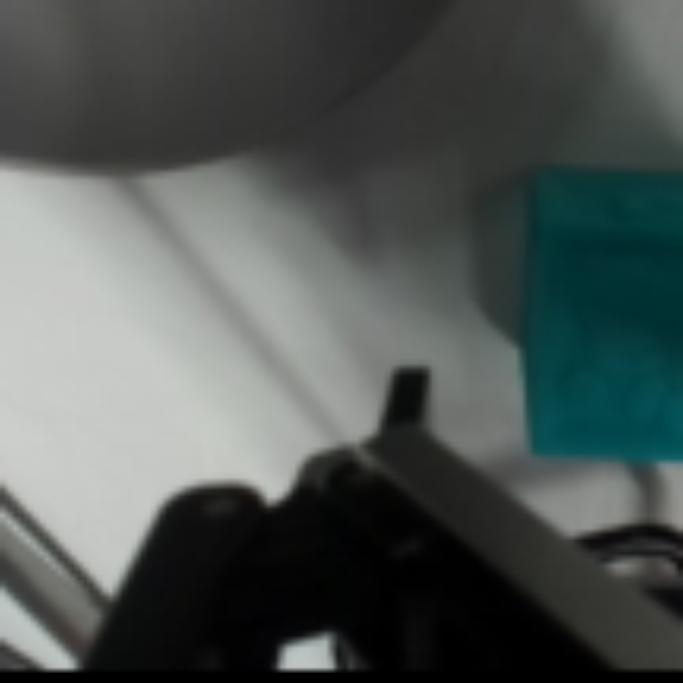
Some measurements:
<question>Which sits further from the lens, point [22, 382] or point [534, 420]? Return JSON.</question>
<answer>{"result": "point [22, 382]"}</answer>
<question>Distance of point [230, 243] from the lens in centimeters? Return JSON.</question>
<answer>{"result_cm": 21.8}</answer>
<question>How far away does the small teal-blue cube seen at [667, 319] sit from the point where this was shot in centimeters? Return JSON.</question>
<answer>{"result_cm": 15.1}</answer>
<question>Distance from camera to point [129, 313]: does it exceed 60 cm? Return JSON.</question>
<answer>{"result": false}</answer>
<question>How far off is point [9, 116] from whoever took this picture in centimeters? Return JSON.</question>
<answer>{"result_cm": 16.0}</answer>
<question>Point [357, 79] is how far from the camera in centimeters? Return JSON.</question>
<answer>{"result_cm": 13.6}</answer>
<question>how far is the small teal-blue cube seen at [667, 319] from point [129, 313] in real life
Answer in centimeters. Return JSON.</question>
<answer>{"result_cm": 15.0}</answer>
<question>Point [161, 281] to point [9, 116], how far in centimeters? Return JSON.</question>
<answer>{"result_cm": 7.2}</answer>
